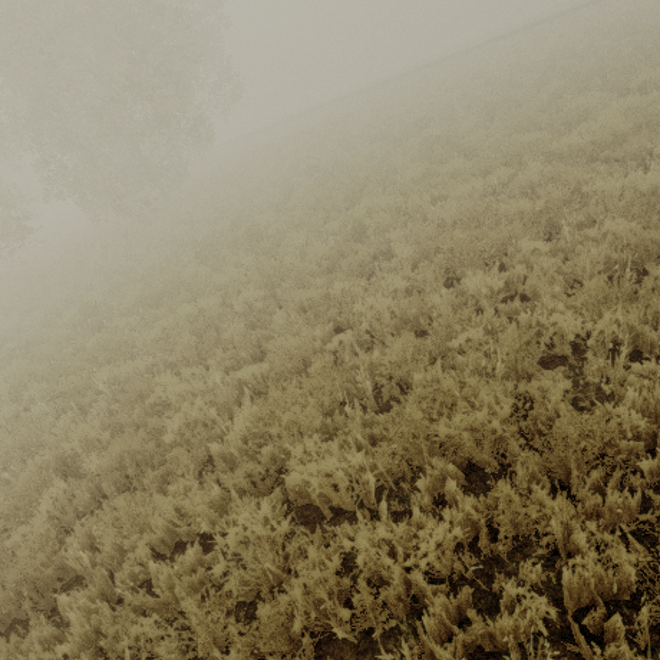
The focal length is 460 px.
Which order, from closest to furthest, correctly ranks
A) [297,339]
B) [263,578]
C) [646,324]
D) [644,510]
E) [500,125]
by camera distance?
[644,510], [263,578], [646,324], [297,339], [500,125]

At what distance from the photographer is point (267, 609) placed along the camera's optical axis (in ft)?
10.3

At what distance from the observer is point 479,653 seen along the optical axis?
293 cm

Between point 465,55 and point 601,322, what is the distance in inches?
1299

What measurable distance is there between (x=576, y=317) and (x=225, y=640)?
437cm

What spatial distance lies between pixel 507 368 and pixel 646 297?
156 cm

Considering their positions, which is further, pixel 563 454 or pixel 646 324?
pixel 646 324

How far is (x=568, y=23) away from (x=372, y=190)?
72.2 feet

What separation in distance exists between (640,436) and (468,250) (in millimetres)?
3549

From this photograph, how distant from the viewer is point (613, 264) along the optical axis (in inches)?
228

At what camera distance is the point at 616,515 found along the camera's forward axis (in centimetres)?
325

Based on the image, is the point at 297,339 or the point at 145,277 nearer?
the point at 297,339

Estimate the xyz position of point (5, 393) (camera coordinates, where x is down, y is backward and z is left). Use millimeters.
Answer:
(1256, -8584, 6396)

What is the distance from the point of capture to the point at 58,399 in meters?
7.97

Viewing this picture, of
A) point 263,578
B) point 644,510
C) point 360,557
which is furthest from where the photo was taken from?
point 263,578

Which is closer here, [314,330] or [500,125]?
[314,330]

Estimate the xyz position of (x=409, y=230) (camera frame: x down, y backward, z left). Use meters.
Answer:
(-1.87, -8.77, -1.46)

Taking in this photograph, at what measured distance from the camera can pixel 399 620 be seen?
3.24m

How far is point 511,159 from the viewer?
32.6 ft

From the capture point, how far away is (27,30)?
17115 millimetres

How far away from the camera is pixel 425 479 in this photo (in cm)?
394

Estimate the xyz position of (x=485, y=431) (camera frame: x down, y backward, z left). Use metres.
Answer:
(0.82, -3.78, -1.24)

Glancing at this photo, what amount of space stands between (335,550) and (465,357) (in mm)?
2405
